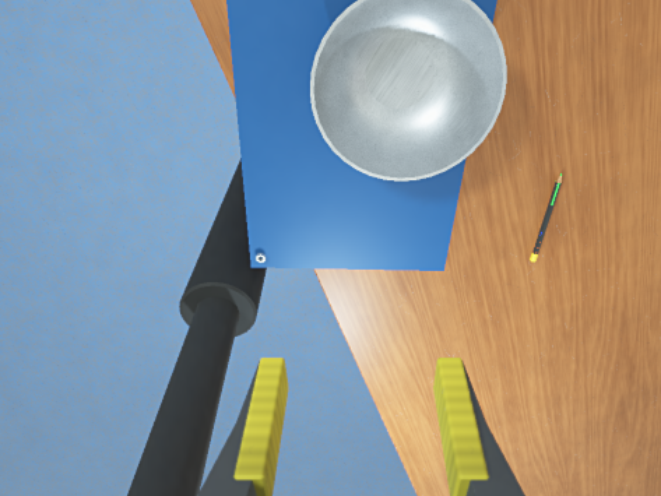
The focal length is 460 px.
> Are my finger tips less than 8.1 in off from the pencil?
No
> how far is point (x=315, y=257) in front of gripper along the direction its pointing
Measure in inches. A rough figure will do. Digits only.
14
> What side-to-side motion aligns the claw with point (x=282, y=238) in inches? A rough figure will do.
3 left
